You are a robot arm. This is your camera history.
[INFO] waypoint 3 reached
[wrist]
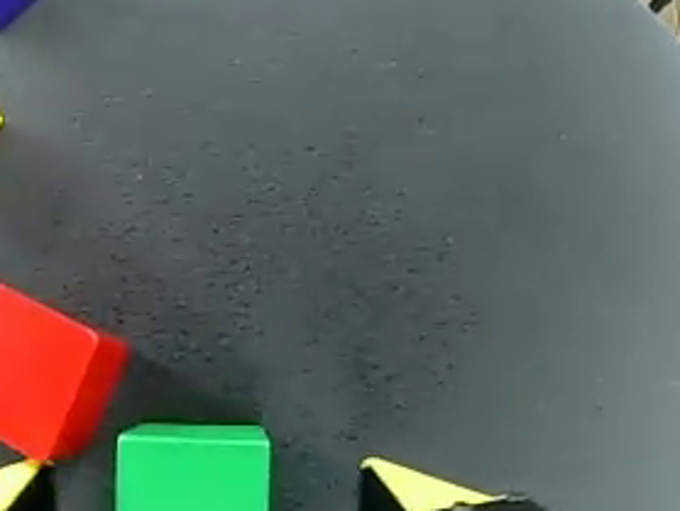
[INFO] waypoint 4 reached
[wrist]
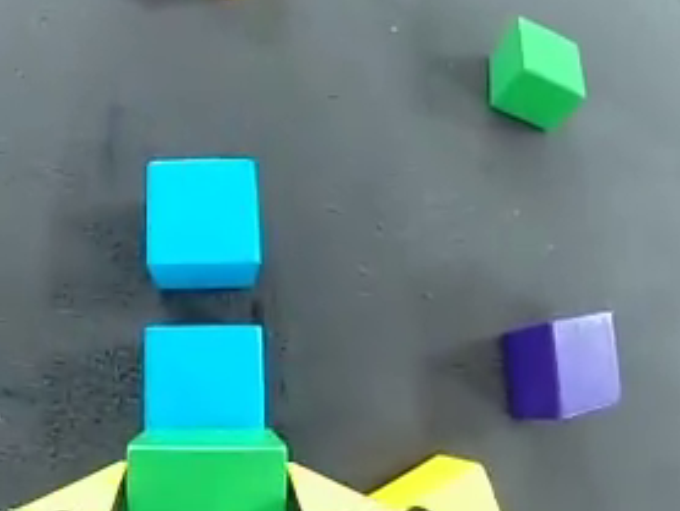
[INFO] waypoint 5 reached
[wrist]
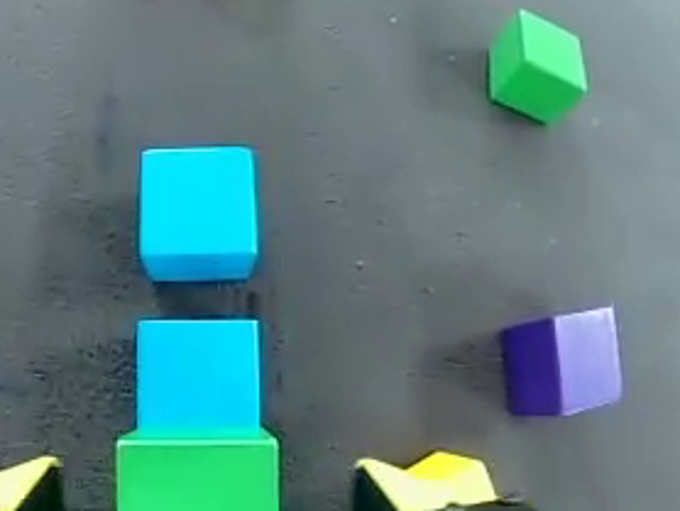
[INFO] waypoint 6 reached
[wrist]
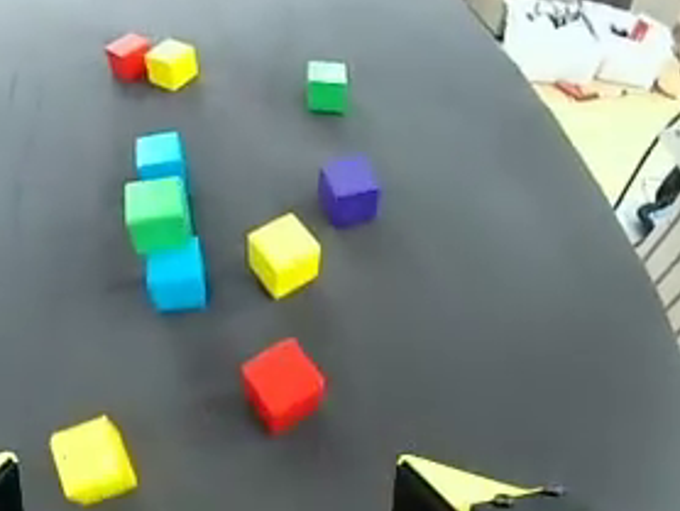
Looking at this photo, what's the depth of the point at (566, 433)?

The depth is 0.273 m.

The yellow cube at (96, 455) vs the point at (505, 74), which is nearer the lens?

Should be the yellow cube at (96, 455).

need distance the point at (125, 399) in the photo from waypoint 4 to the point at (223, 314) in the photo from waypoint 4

That's roughly 0.041 m.

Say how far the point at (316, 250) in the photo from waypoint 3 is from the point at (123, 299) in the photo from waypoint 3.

About 0.053 m.

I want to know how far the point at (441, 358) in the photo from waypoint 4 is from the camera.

Close to 0.171 m.

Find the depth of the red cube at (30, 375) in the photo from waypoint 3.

It's roughly 0.088 m from the lens.

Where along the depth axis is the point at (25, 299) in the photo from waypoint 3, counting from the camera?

Estimated at 0.092 m.

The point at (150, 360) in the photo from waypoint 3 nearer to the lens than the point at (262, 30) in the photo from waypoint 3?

Yes.

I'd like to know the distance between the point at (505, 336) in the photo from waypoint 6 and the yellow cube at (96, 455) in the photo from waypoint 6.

I get 0.240 m.

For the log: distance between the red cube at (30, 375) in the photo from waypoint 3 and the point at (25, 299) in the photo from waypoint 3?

Around 0.016 m.

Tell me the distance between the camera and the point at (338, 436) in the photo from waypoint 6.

Depth: 0.258 m.

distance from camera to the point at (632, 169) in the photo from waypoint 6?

I'd say 1.659 m.

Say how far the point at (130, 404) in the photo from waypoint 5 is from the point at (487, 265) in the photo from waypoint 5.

I'd say 0.129 m.

